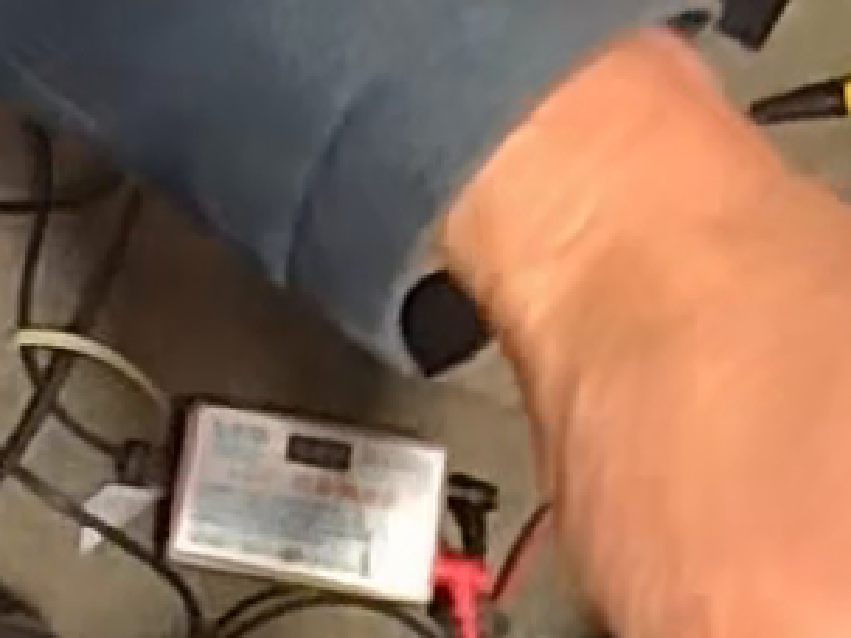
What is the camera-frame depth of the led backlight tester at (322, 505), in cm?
75.6
